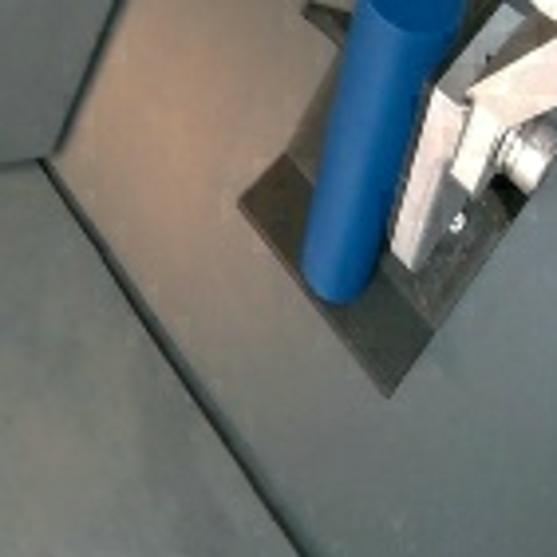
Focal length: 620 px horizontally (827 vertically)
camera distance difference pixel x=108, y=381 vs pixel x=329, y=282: 0.106 m.
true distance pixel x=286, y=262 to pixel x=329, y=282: 0.033 m.
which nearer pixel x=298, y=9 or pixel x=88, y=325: Pixel x=298, y=9.
